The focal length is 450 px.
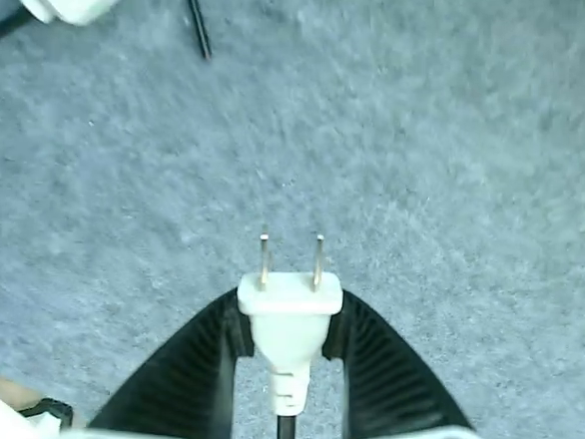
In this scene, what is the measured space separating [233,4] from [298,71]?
3.6 cm

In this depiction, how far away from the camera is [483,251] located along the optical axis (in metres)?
0.225

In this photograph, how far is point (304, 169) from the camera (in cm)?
20.5

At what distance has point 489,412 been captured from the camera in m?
0.263

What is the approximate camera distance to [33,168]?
201 mm

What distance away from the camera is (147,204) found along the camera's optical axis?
0.683 feet

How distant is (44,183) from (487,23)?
0.202 meters

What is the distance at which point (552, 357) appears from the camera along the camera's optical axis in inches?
9.87

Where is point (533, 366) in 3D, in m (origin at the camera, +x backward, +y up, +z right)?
(-0.253, -0.084, 0.138)

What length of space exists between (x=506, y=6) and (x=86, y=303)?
232mm

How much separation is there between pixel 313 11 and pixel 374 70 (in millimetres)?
34

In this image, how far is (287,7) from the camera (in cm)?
18.1

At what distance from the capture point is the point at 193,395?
88 millimetres

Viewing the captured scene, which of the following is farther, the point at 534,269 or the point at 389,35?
the point at 534,269

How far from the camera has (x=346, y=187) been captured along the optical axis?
209 millimetres

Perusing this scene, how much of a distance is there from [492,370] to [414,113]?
0.511ft

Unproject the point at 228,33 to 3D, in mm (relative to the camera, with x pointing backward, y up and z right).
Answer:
(-184, 75, -26)

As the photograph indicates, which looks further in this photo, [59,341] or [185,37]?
[59,341]

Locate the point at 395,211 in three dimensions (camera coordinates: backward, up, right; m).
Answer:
(-0.215, 0.004, 0.050)

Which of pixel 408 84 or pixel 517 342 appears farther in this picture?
pixel 517 342

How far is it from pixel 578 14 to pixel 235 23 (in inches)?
5.67
